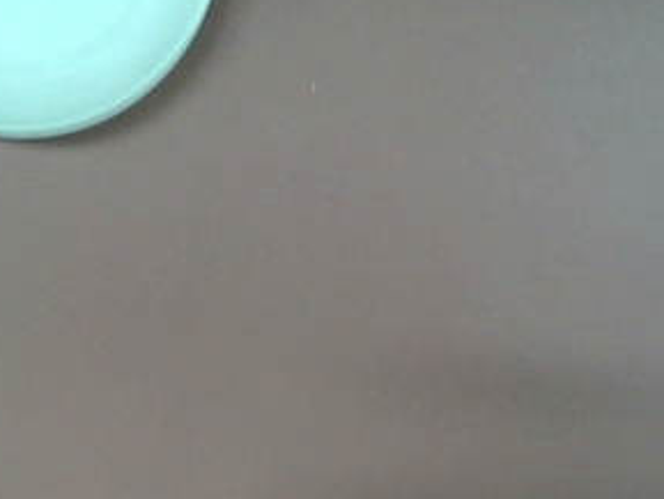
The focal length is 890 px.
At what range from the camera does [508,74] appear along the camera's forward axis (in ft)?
1.752

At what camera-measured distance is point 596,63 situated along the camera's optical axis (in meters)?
0.538

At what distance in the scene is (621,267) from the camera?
1.815ft

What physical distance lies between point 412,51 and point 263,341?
0.618 ft

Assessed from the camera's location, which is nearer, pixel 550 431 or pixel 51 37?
pixel 51 37

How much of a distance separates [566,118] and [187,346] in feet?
0.852

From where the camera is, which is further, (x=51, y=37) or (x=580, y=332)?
(x=580, y=332)

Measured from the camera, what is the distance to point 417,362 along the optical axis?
0.547m

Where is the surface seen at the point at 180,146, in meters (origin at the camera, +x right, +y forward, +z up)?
(-0.088, 0.519, 0.059)

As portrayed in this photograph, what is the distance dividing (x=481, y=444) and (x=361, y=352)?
0.319 ft

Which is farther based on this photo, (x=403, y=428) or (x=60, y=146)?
(x=403, y=428)

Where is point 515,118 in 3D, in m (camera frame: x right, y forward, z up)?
(0.106, 0.537, 0.074)

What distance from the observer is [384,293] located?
0.541 meters

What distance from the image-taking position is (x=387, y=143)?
0.531 m

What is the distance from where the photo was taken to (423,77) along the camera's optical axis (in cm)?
52.9

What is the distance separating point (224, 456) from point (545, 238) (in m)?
0.236

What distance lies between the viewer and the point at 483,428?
0.556 metres

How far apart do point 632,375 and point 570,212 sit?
0.363 ft

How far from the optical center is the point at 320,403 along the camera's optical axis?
54.4cm

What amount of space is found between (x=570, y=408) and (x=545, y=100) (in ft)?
0.615

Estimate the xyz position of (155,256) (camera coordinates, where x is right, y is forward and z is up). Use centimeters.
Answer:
(-10.5, 52.5, -0.4)
